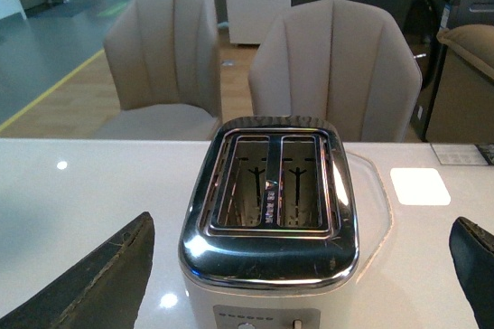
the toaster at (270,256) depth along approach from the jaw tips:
0.124m
